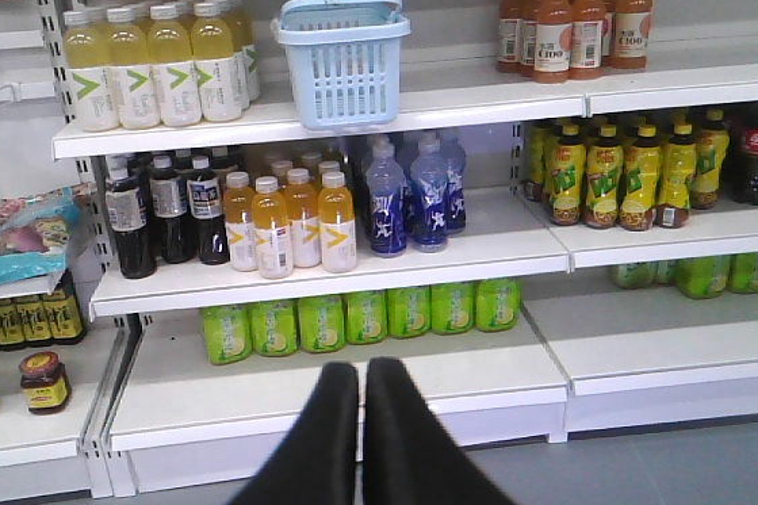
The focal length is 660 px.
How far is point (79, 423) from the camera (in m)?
1.282
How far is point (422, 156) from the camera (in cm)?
124.3
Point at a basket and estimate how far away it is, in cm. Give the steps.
Position in the image: (344, 60)
Opposite edges: (288, 65), (400, 59)
Size in the image = sqrt((400 - 288)^2 + (65 - 59)^2) = 112 px
Physical size: about 16.8 cm
Distance from the camera = focal length * physical size / size in the image = 660 * 16.8 / 112 = 99.0 cm
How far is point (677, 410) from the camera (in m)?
1.384
